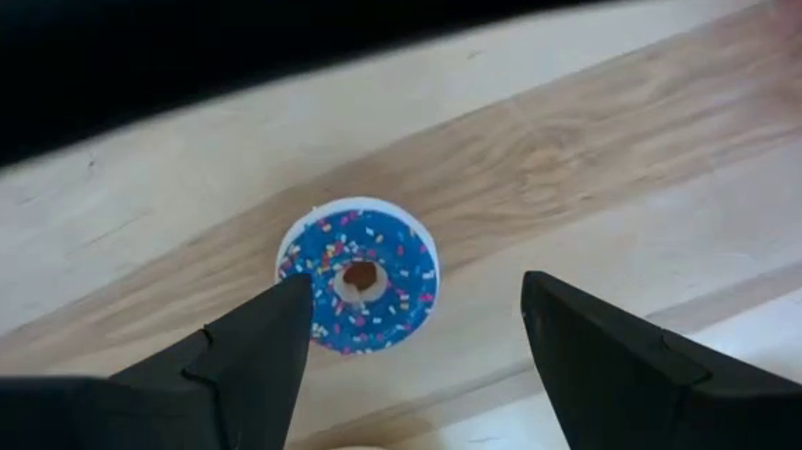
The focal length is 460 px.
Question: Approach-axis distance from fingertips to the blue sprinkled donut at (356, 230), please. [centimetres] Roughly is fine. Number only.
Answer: 3

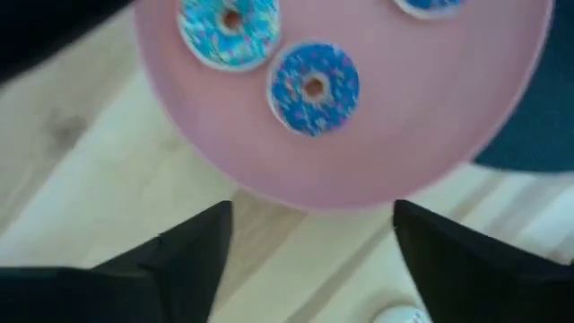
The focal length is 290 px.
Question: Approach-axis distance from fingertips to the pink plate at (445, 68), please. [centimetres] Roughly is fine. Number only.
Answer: 8

